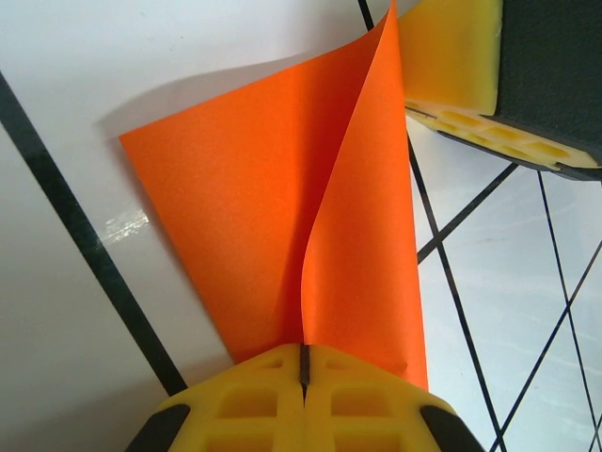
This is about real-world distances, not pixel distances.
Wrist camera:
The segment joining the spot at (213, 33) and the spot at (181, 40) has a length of 0.9 cm.
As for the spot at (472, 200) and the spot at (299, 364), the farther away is the spot at (472, 200).
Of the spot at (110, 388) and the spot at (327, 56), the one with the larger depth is the spot at (327, 56).
